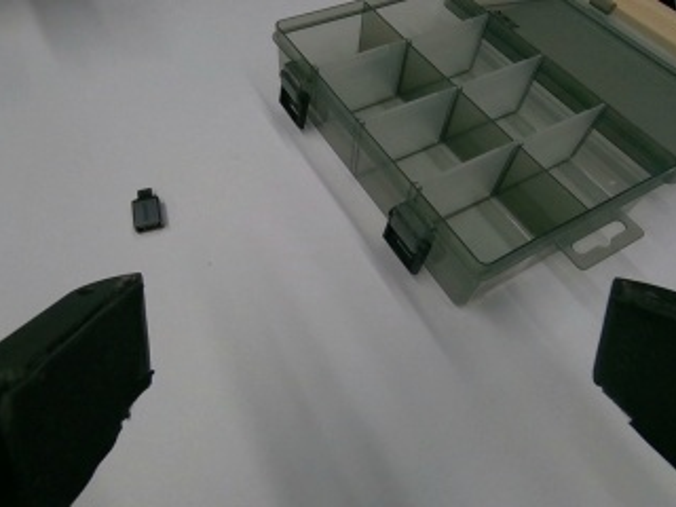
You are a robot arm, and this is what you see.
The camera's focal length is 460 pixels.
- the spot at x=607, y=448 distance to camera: 7.6 inches
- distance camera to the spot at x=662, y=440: 3.0 inches
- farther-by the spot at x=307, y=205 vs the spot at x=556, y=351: 1.5 inches
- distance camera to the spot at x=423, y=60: 10.4 inches
